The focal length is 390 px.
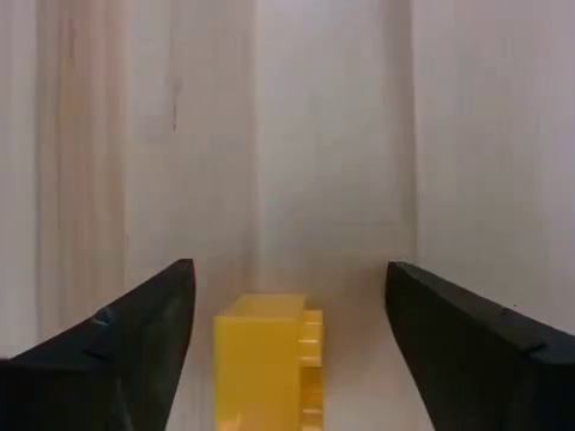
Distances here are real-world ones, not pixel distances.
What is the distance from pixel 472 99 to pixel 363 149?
3.0 centimetres

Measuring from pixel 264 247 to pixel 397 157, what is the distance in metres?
0.043

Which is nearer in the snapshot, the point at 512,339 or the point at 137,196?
the point at 512,339

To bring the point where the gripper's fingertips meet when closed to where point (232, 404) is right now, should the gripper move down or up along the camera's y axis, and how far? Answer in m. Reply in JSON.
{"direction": "down", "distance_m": 0.020}

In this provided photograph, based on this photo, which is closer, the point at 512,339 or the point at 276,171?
the point at 512,339

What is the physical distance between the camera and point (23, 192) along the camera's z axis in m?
0.119

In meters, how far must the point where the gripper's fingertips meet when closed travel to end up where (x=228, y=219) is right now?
0.027

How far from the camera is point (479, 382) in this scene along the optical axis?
72 millimetres

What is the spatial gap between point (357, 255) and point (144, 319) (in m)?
0.058

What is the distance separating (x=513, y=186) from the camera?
3.99 inches

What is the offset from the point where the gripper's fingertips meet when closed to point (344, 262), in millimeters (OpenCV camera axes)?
(11, -5, -4)

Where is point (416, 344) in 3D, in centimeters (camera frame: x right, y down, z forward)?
(3.0, 3.0, 9.2)

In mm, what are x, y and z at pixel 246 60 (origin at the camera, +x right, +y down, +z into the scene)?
(-12, -45, 111)

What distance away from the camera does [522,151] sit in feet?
0.333

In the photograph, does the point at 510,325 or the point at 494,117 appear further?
the point at 494,117

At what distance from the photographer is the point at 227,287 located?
0.360 ft

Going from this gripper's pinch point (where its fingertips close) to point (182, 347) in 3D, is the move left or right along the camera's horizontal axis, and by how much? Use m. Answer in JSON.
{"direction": "left", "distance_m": 0.029}

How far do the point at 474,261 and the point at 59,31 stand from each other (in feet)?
0.462

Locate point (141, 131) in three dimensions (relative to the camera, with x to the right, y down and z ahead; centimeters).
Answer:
(-4.4, -2.5, 11.4)

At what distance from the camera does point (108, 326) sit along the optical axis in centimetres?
6.6

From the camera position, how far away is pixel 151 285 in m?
0.084

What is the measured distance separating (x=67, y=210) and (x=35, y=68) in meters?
0.048

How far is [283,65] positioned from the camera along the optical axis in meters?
0.110

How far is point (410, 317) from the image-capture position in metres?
0.095
